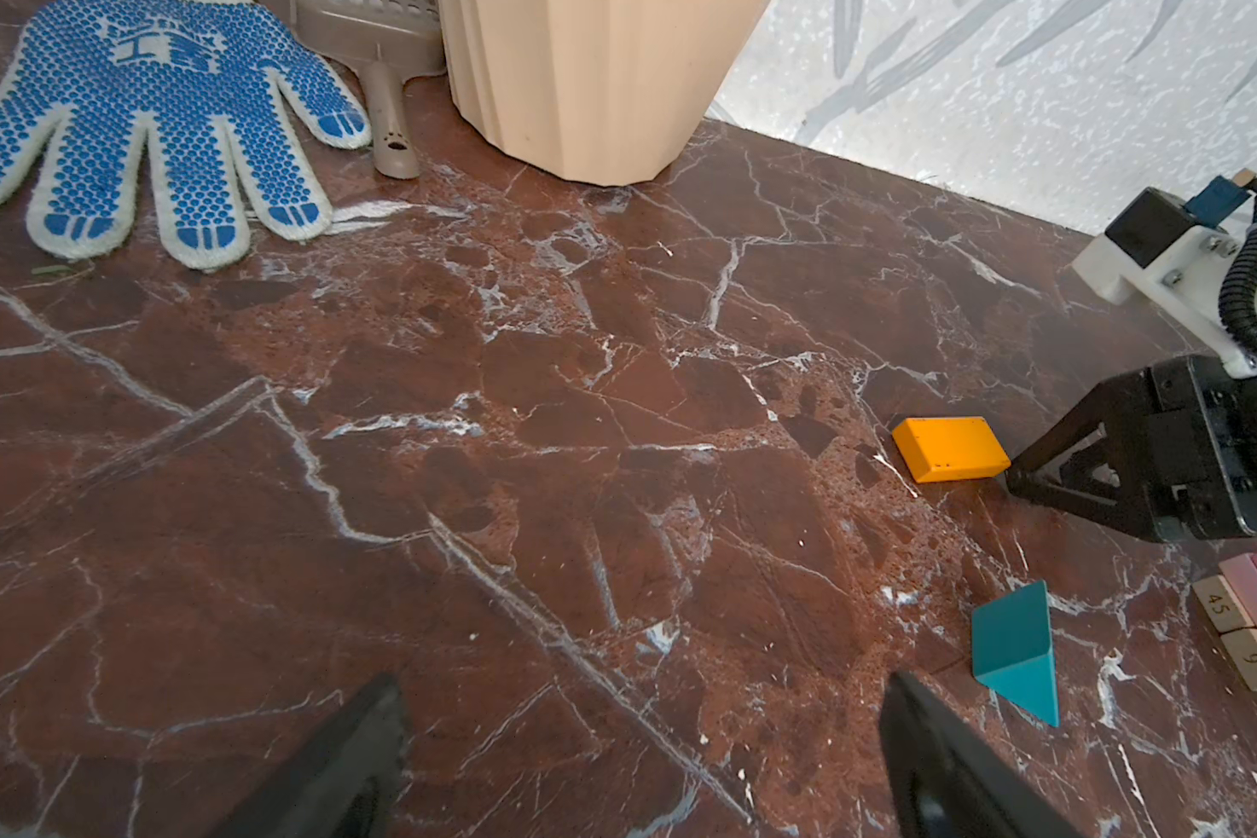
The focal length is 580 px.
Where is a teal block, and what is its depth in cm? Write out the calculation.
Position in the image: (1011, 621)
Edges: (973, 661), (1053, 653)
Span in pixels = √((1053 - 973)² + (661 - 653)²) = 80 px
Physical span ≈ 3.1 cm
Distance = focal length · physical span / span in pixels = 580 · 3.1 / 80 = 22.5 cm
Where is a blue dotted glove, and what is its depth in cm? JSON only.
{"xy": [159, 56], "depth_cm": 27.7}
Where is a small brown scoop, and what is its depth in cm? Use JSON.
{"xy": [363, 18], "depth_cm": 32.7}
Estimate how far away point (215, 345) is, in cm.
21.4
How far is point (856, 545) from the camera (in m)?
0.26
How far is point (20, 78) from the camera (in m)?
0.25
